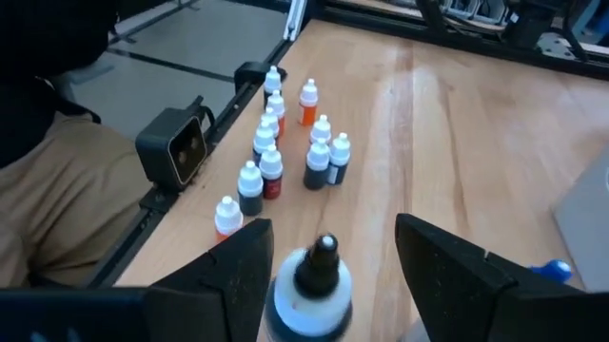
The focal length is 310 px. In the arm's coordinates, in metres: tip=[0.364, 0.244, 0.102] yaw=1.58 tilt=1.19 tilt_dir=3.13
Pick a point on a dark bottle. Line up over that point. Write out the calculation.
Dark bottle: at (309, 286)
Spot straight below the gripper: (312, 336)
Offset right in the image ~ -0.009 m
Offset up in the image ~ -0.020 m (measured in the arm's xy plane; from this camera angle, the point appears above the landing spot)
Image right, in the arm's axes = (cos(yaw), sin(yaw)) = (cos(1.58), sin(1.58)) = (-0.009, 1.000)
Image up, in the arm's axes = (-sin(yaw), cos(yaw)) = (-1.000, -0.009)
Move = offset right * image right + offset up * image up = -0.009 * (-0.009, 1.000) + (-0.020) * (-1.000, -0.009) = (0.020, -0.009) m
Target = tip + move = (0.364, 0.244) + (0.020, -0.009) = (0.384, 0.235) m
Distance to move = sqrt(0.020**2 + (-0.009)**2) = 0.022 m
Already lined up (within 0.02 m)? 0.022 >= 0.02, so no
